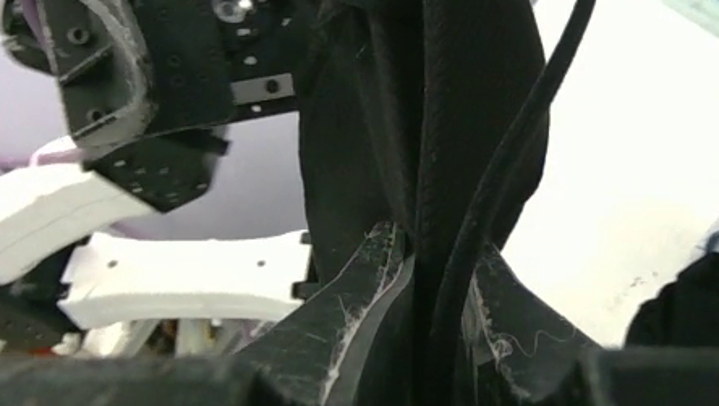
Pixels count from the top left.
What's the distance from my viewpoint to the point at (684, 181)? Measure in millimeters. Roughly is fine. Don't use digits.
Four hundred sixty-four millimetres
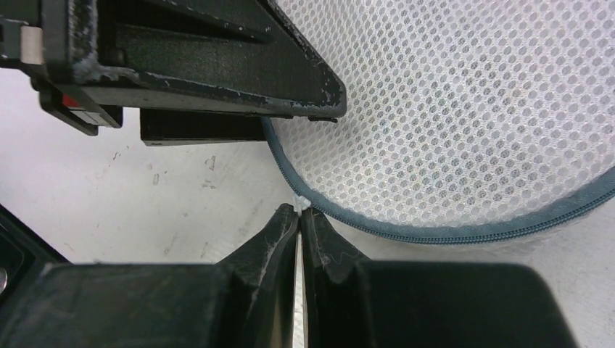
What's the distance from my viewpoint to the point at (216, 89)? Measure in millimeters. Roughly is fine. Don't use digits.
Ninety-three millimetres
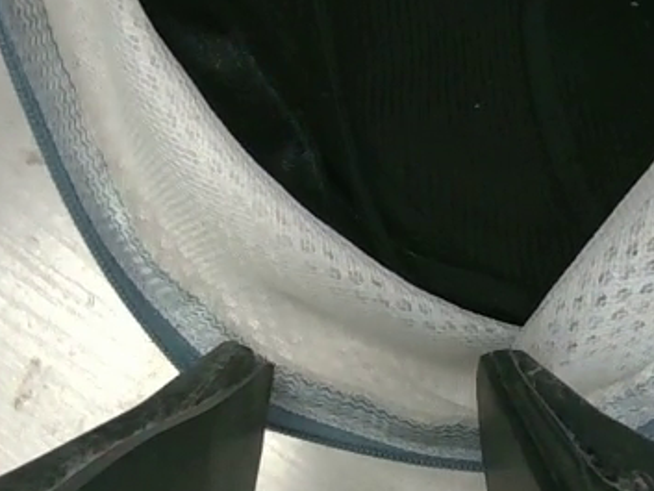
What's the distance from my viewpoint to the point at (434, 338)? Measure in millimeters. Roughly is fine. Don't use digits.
One hundred forty-four millimetres
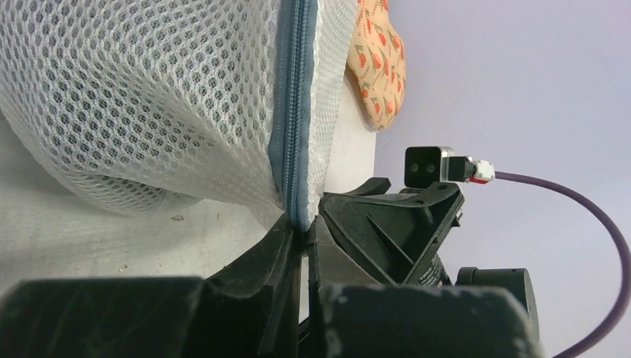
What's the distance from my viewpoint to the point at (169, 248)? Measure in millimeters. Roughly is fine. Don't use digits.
Two hundred thirty millimetres
